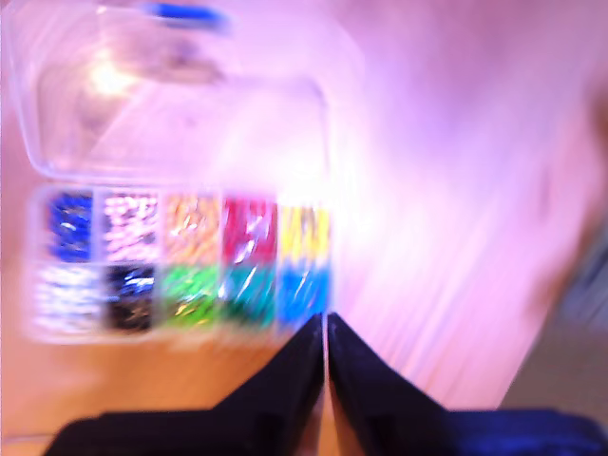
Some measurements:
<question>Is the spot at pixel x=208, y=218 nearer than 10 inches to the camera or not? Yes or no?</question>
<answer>yes</answer>
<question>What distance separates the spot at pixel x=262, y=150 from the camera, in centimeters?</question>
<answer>That's 20.0 centimeters.</answer>
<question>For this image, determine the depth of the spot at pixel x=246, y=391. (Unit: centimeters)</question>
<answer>Looks like 8.6 centimeters.</answer>
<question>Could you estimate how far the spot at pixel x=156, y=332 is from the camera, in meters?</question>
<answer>I'd estimate 0.183 meters.</answer>
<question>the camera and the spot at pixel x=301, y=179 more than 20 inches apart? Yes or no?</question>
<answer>no</answer>
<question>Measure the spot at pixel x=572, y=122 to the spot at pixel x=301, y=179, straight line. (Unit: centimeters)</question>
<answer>14.1 centimeters or so.</answer>
